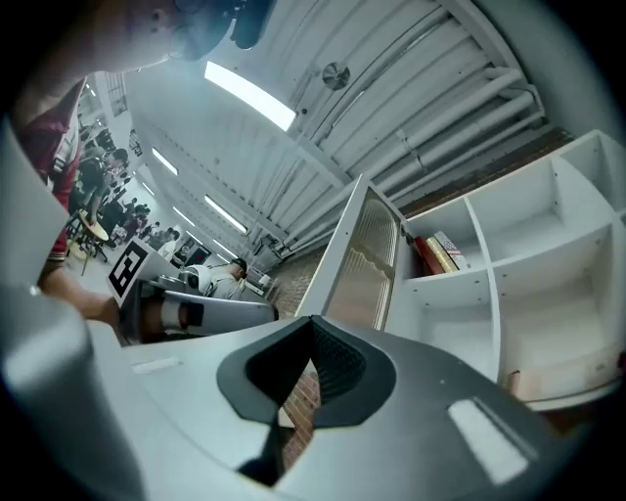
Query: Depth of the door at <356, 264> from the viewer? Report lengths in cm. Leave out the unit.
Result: 38.3
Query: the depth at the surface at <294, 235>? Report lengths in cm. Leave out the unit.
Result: 225.8
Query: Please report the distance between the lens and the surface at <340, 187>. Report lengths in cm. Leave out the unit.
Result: 151.3
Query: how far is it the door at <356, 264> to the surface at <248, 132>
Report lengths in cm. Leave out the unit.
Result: 218.5
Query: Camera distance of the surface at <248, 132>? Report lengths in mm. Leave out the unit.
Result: 1576
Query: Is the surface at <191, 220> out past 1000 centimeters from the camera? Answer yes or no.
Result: No.
